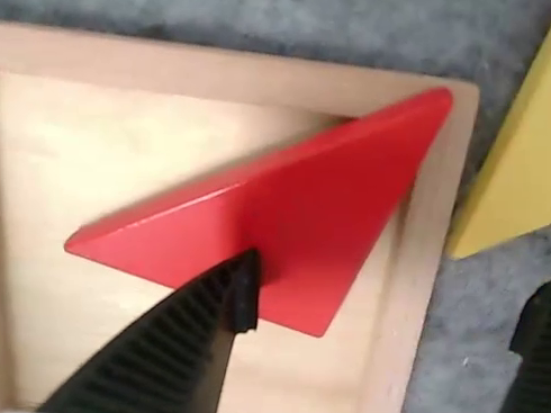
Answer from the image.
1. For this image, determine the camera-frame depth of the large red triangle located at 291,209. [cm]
11.4 cm.
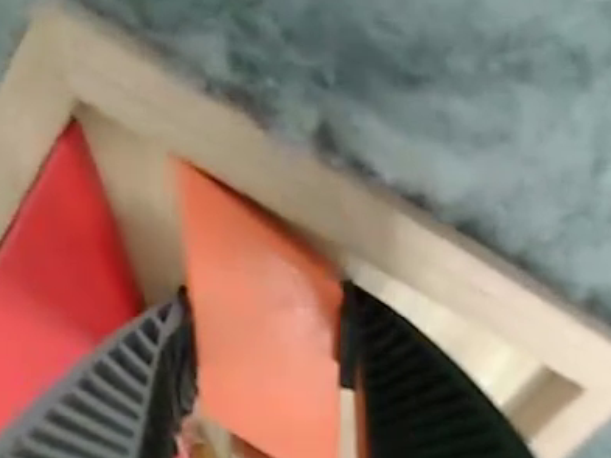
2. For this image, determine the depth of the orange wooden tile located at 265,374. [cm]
12.0 cm.
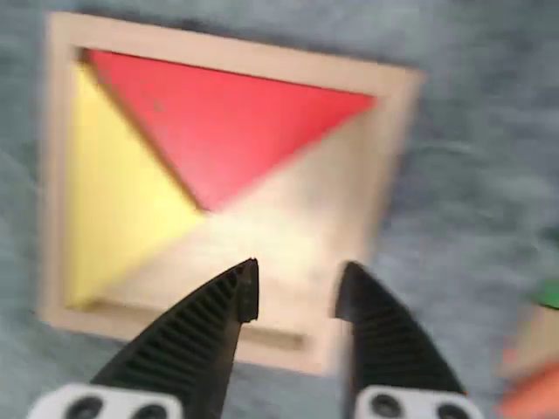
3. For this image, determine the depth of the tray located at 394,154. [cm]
14.2 cm.
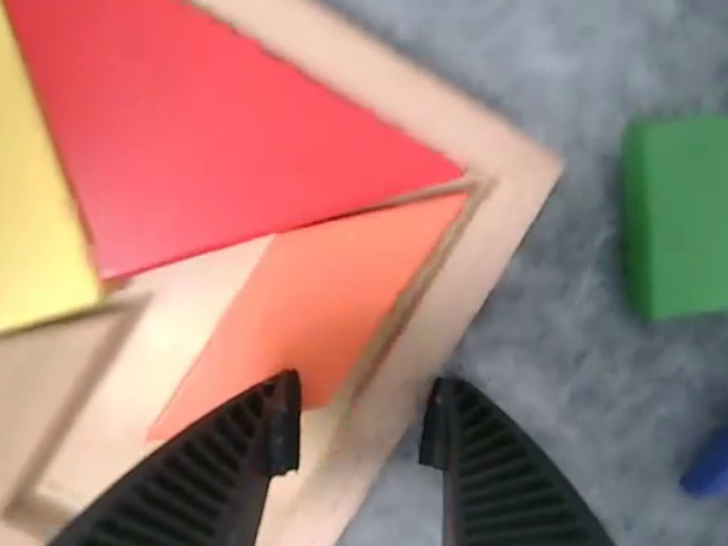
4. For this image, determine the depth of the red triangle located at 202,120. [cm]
10.8 cm.
